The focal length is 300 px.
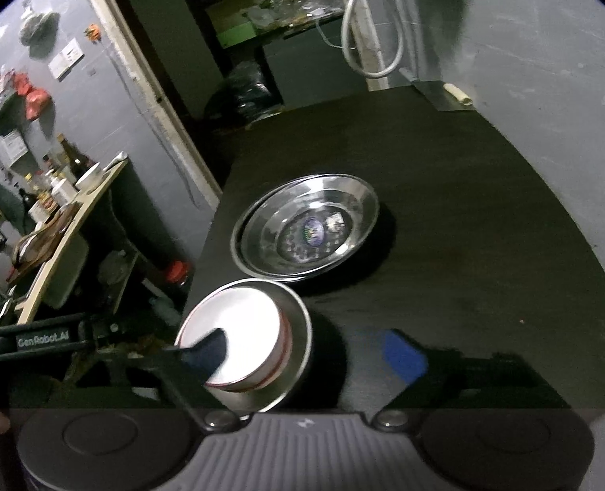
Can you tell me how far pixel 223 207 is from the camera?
45.8 centimetres

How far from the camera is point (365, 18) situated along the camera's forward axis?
65.9cm

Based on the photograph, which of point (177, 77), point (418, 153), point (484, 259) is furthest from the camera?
point (177, 77)

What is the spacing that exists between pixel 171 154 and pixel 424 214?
0.978 metres

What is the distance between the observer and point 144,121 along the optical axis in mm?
885

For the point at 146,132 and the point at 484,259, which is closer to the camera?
the point at 484,259

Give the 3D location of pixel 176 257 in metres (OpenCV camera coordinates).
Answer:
(-0.628, 0.053, 1.378)

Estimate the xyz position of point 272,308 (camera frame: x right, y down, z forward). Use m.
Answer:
(-0.022, 0.046, 0.214)

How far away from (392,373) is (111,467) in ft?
0.717

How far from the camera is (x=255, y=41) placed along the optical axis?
5.383ft

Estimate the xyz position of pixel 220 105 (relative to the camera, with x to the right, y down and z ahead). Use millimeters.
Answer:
(-523, -901, 1687)

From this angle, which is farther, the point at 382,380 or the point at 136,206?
the point at 136,206

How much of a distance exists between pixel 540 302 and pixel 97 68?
1255mm

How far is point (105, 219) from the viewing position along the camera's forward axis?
1.025 meters

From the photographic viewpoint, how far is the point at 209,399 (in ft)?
0.205

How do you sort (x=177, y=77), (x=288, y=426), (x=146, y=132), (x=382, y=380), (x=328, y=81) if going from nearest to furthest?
(x=288, y=426) → (x=382, y=380) → (x=146, y=132) → (x=328, y=81) → (x=177, y=77)

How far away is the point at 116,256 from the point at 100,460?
1.332 m

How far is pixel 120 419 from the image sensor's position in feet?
0.150

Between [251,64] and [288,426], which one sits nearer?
[288,426]

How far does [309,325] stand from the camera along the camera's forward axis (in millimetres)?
208

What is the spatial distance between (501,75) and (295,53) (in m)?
0.973

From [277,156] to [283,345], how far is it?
38.8cm

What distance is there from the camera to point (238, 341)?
8.11 inches
